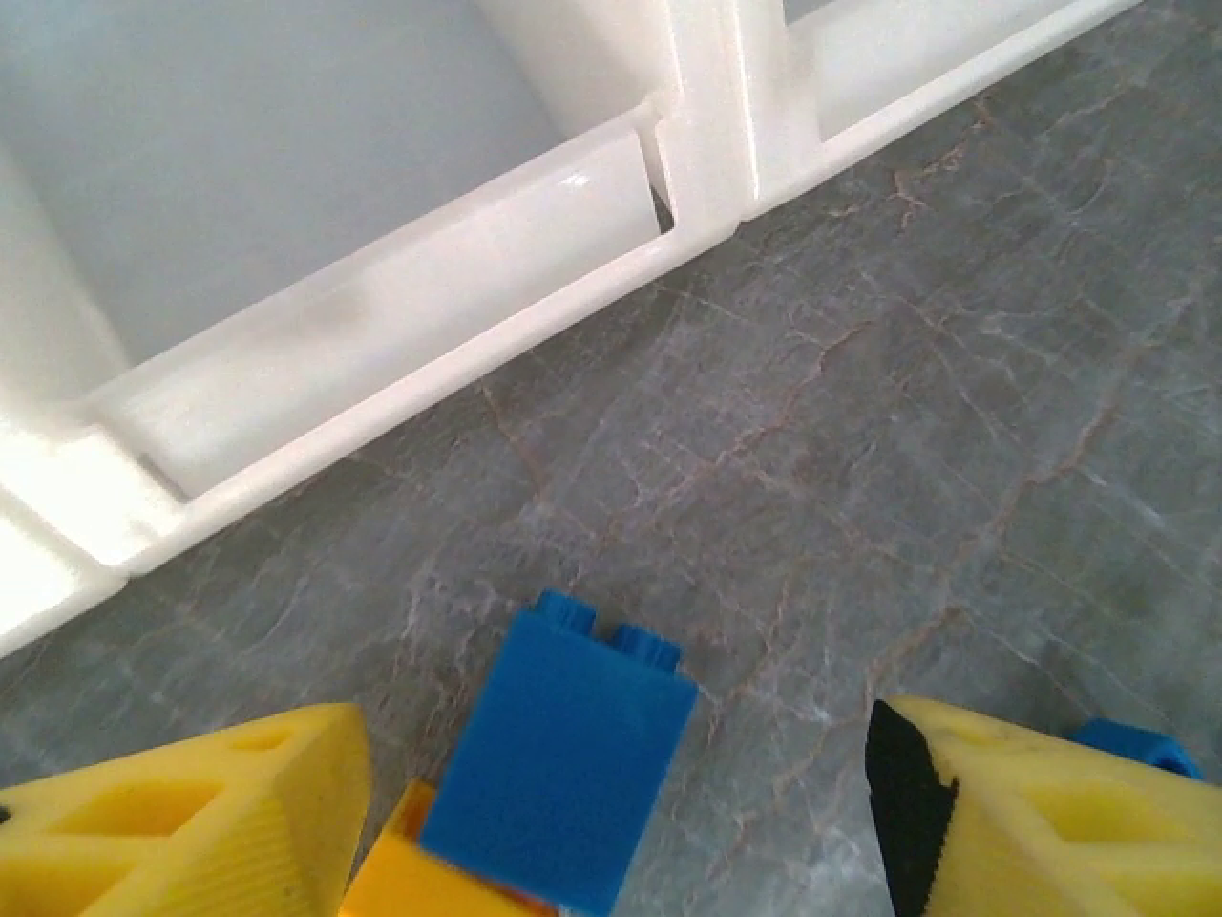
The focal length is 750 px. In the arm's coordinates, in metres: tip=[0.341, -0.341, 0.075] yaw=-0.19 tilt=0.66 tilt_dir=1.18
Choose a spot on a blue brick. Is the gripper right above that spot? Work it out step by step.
Blue brick: pixel (550, 774)
Where the gripper would land: (588, 712)
Error right in the image ≈ -0.006 m
Error up in the image ≈ -0.009 m
Image right, in the arm's axes = (cos(yaw), sin(yaw)) = (cos(-0.19), sin(-0.19)) = (0.982, -0.189)
Image up, in the arm's axes = (-sin(yaw), cos(yaw)) = (0.189, 0.982)
Move = error right · image right + error up · image up = -0.006 · (0.982, -0.189) + (-0.009) · (0.189, 0.982) = (-0.008, -0.008) m
Goal = tip + move = (0.341, -0.341) + (-0.008, -0.008) = (0.333, -0.349) m
Length of the move = √((-0.008)² + (-0.008)²) = 0.011 m
Lined up (within 0.02 m)? 0.011 < 0.02, so yes
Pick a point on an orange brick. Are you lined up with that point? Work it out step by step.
Orange brick: pixel (411, 875)
Where the gripper would land: (588, 712)
Error right in the image ≈ -0.026 m
Error up in the image ≈ -0.023 m
Image right, in the arm's axes = (cos(yaw), sin(yaw)) = (cos(-0.19), sin(-0.19)) = (0.982, -0.189)
Image up, in the arm's axes = (-sin(yaw), cos(yaw)) = (0.189, 0.982)
Move = error right · image right + error up · image up = -0.026 · (0.982, -0.189) + (-0.023) · (0.189, 0.982) = (-0.030, -0.018) m
Goal = tip + move = (0.341, -0.341) + (-0.030, -0.018) = (0.311, -0.359) m
Length of the move = √((-0.030)² + (-0.018)²) = 0.035 m
Lined up (within 0.02 m)? 0.035 ≥ 0.02, so no
